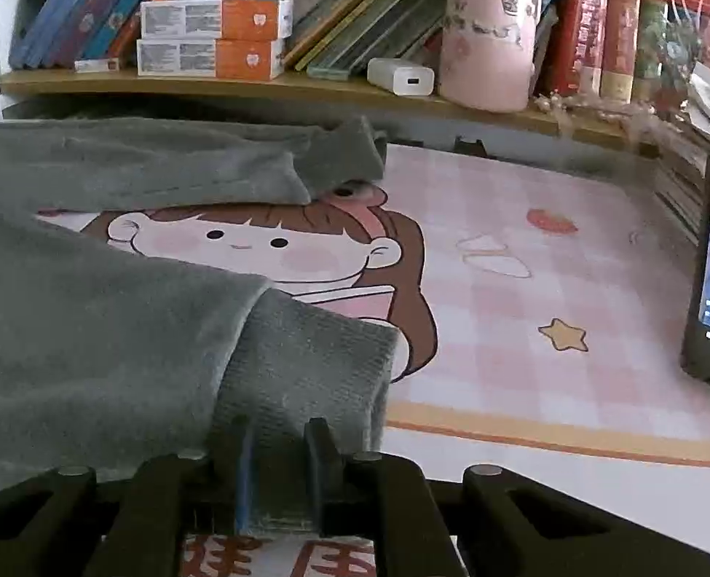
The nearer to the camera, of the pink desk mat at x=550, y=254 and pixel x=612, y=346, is pixel x=612, y=346.
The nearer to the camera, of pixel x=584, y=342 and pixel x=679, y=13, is pixel x=584, y=342.
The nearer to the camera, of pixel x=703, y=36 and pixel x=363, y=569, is pixel x=363, y=569.
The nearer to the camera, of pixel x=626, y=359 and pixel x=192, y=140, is pixel x=626, y=359.
